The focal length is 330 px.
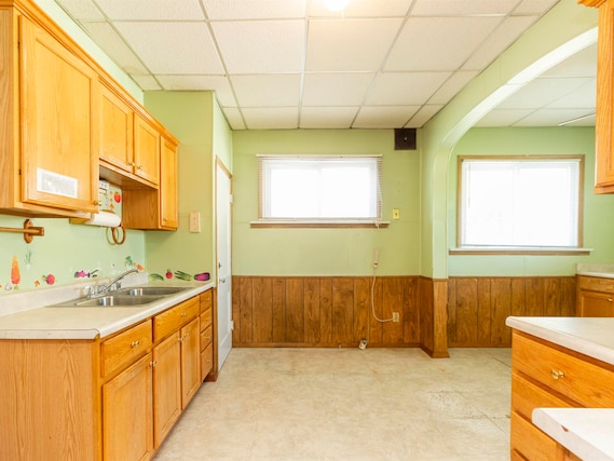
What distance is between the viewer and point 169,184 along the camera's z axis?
2.78m

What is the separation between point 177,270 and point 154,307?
3.98 feet

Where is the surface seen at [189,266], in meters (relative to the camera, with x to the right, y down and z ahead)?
(-1.07, 0.32, 2.93)

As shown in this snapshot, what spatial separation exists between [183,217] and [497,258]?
3547 mm

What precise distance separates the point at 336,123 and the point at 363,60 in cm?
131

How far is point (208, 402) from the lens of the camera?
2547mm

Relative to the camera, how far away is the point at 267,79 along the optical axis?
9.00ft

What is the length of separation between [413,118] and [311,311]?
2.51 metres

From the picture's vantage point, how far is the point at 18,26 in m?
1.28

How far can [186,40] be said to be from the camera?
2195 millimetres

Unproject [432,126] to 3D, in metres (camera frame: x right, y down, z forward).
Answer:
(1.40, -1.17, 3.72)

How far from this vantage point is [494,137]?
13.0 feet

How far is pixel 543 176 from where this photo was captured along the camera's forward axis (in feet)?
13.0

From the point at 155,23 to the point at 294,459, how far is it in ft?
9.11

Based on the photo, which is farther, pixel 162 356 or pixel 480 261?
pixel 480 261

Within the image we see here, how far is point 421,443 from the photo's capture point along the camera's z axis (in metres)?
2.08

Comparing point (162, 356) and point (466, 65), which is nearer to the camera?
point (162, 356)

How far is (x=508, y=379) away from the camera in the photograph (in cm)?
304

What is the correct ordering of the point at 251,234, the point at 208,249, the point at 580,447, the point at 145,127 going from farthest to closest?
1. the point at 251,234
2. the point at 208,249
3. the point at 145,127
4. the point at 580,447

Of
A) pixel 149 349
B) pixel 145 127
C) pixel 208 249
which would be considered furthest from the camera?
pixel 208 249

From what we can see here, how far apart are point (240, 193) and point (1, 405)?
9.58 ft

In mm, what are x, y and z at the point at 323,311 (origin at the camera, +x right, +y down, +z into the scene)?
(189, 970, 3923)
